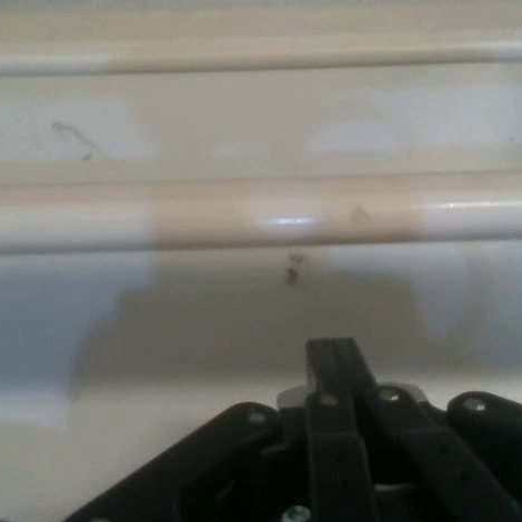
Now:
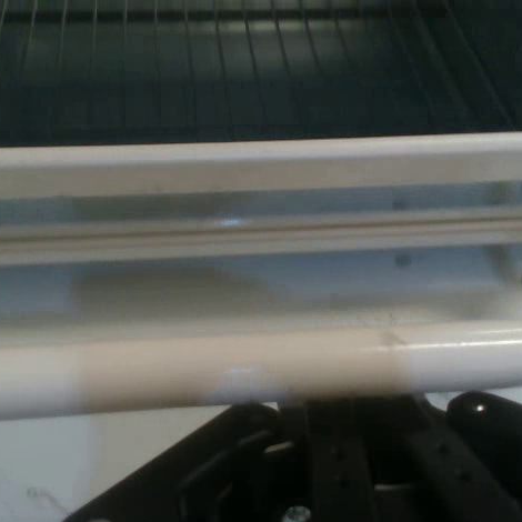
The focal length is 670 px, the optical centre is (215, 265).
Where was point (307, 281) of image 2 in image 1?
out of view
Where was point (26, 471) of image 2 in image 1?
[46, 116]
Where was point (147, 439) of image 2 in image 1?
[168, 91]
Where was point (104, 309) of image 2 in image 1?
out of view
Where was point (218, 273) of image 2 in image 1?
out of view
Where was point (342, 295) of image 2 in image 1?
out of view
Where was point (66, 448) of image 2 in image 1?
[86, 97]
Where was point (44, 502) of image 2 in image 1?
[66, 143]
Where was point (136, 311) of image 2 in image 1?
out of view
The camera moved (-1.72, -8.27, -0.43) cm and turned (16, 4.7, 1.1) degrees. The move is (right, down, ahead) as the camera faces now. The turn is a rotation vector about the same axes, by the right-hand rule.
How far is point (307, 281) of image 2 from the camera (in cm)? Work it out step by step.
Match in image 1: out of view, so can't triangulate
Depth ≈ 42.7 cm
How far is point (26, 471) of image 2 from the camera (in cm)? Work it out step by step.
Match in image 1: (46, 116)
Lens distortion: small
Without the rotation = (46, 116) rotated by (-16, -4.7, -1.1) degrees = (-11, 308)
Shift in y = 308 − 471 = -163 px
Pixels from centre = 308 − 265 = 43 px
Depth = (focal length × move down − pixels from centre × move ahead) ÷ shift = (670 × (-8.27) − 43 × (-0.43)) ÷ (-163) = (-5540.9 − (-18.49)) ÷ (-163) = -5522.41 ÷ (-163) = 33.9 cm
